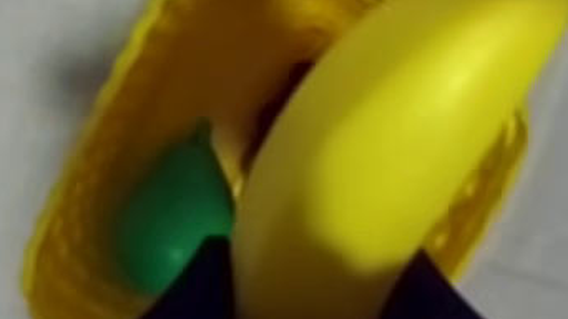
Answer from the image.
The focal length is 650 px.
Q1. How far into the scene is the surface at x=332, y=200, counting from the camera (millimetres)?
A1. Approx. 92 millimetres.

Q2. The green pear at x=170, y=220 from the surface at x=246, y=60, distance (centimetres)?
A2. Approx. 9.6 centimetres.

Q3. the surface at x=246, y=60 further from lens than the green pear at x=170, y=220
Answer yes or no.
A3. Yes.

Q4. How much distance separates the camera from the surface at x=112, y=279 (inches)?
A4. Approx. 12.2 inches.

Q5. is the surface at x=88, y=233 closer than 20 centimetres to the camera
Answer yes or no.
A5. No.

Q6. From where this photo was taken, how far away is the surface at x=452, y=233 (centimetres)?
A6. Approx. 29.9 centimetres.

